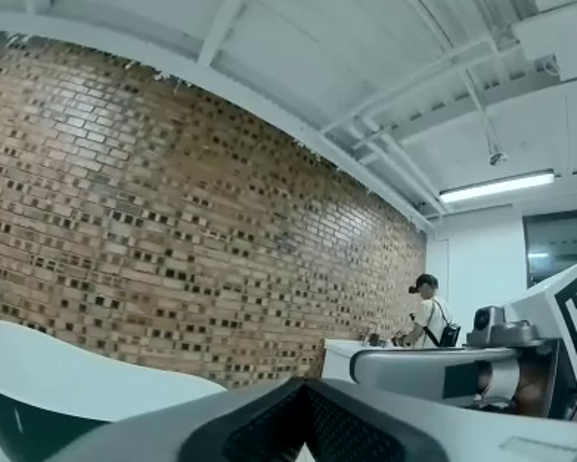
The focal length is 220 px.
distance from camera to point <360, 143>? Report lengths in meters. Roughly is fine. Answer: 1.98 m from the camera.
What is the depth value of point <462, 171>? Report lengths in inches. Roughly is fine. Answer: Roughly 86 in from the viewpoint.
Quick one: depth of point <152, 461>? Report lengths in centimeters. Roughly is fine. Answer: It's 3 cm away.
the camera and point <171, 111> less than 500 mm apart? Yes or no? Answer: no
